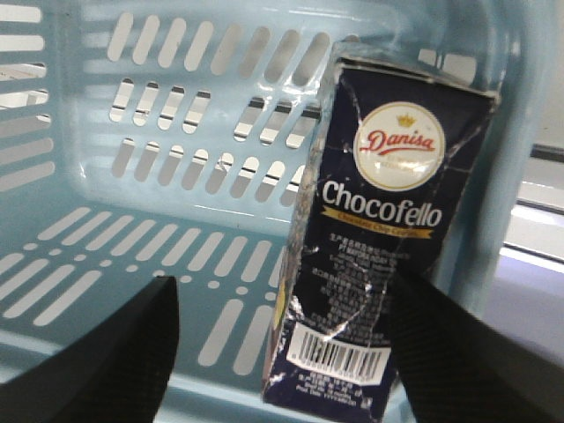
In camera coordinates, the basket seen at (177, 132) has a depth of 0.290 m.
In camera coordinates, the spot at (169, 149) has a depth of 0.296 m.
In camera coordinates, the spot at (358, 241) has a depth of 0.119 m.
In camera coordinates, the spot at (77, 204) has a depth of 0.305 m.
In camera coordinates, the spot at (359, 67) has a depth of 0.106 m.
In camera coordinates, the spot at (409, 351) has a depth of 0.101 m.
